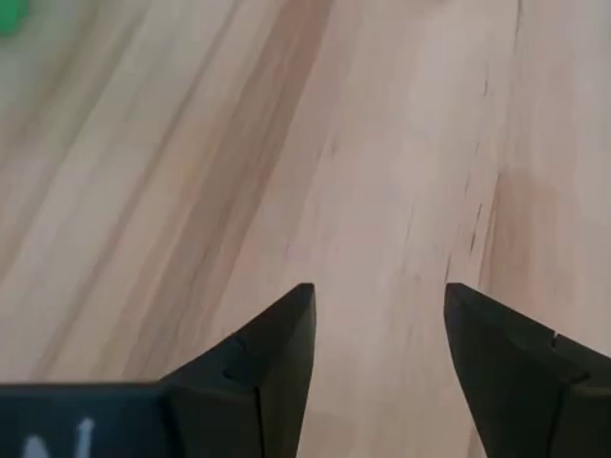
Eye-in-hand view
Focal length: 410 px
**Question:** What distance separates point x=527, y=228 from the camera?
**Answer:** 7.7 in, roughly.

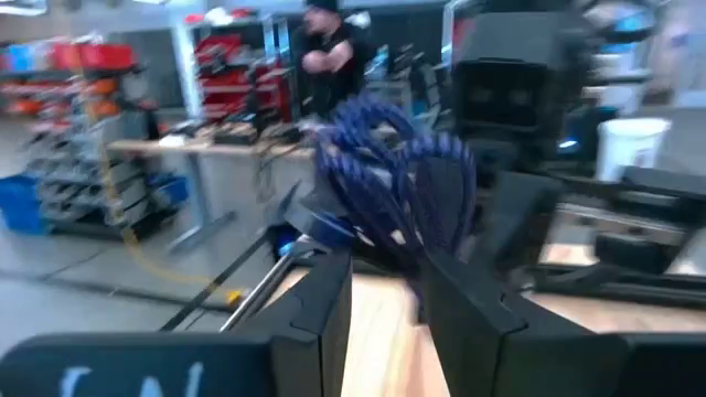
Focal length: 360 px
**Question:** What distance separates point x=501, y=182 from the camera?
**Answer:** 6.5 in, roughly.

